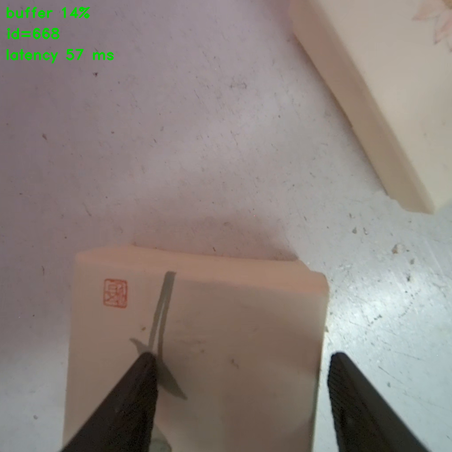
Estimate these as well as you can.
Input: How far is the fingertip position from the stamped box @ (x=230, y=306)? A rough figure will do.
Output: 2 centimeters
